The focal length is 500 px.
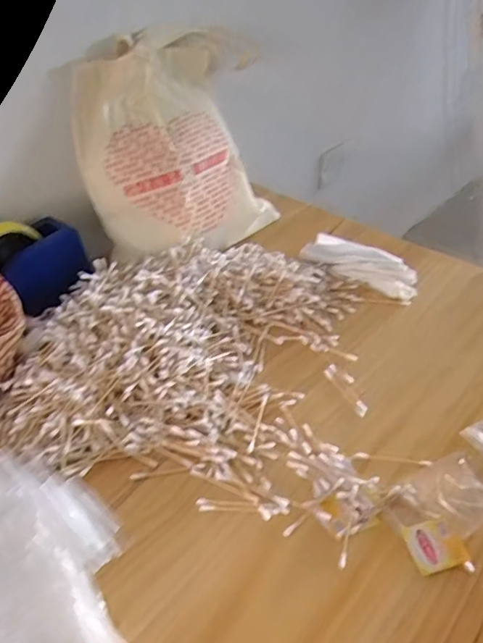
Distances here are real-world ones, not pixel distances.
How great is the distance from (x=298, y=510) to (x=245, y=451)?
7.8cm

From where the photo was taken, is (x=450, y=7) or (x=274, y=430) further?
(x=450, y=7)

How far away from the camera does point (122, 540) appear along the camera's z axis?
0.443m

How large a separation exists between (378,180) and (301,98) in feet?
1.225

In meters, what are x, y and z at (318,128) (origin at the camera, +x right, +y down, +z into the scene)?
(0.242, -0.607, 1.568)

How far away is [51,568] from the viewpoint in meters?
0.403

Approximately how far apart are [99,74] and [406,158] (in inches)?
45.71

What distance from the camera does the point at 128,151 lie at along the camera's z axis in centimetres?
64.7

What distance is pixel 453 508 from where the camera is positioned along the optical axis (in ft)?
1.446

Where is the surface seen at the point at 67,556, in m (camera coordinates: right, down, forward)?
(-0.143, 0.193, 0.410)

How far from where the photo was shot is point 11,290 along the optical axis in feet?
1.899

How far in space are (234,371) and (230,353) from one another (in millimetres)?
25

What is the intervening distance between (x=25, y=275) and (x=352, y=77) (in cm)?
113.9

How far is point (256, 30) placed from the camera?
1484 millimetres

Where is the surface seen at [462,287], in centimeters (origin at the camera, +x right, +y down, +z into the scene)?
(28.6, -4.5, 64.8)

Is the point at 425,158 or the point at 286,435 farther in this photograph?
the point at 425,158

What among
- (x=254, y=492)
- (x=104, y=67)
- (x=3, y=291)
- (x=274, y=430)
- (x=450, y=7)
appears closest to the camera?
(x=254, y=492)

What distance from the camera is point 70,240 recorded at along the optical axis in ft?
2.175

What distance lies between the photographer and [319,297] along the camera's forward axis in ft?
2.127

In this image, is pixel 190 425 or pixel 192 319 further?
pixel 192 319

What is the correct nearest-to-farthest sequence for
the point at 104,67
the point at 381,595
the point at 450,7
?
the point at 381,595, the point at 104,67, the point at 450,7

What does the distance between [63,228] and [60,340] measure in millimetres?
178

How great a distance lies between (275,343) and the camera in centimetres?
61.5
